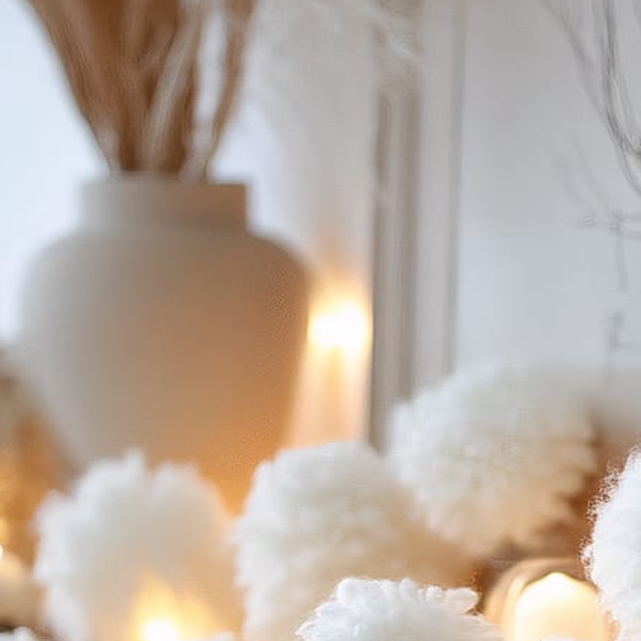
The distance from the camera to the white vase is 1.7 m.
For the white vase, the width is 0.2 m.
